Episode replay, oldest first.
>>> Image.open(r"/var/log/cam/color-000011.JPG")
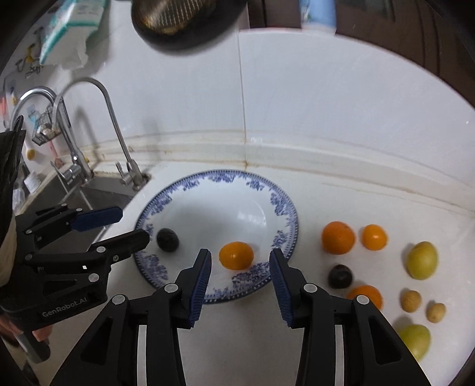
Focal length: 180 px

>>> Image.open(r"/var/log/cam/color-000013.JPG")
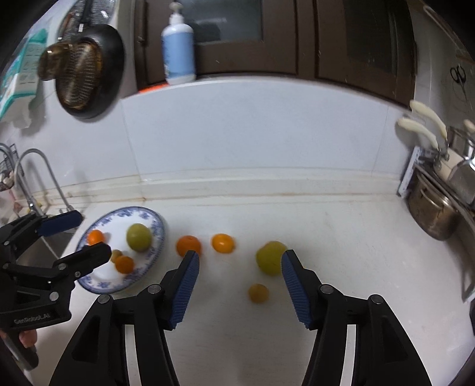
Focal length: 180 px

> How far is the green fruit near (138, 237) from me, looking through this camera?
Roughly 262 millimetres.
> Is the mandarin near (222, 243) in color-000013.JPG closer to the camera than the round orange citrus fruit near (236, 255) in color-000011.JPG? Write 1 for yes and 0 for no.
0
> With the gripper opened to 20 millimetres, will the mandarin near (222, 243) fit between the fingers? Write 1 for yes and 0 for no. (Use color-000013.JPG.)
0
